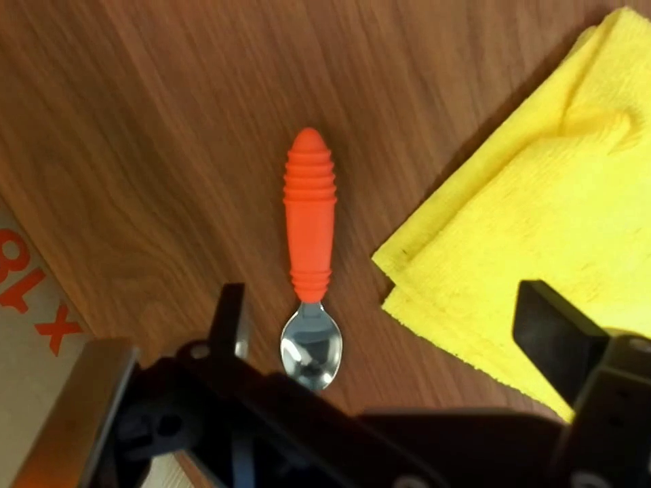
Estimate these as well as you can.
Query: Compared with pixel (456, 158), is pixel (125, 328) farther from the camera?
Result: yep
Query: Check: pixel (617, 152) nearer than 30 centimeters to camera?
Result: yep
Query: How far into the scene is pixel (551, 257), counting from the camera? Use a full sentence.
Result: The z-distance from the camera to pixel (551, 257) is 24.1 centimeters.
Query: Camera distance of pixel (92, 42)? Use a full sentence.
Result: In this image, the depth of pixel (92, 42) is roughly 21.0 centimeters.
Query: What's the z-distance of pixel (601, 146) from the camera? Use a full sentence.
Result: The photo places pixel (601, 146) at a depth of 21.9 centimeters.
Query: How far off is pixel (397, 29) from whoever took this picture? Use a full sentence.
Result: The depth of pixel (397, 29) is 21.0 centimeters.
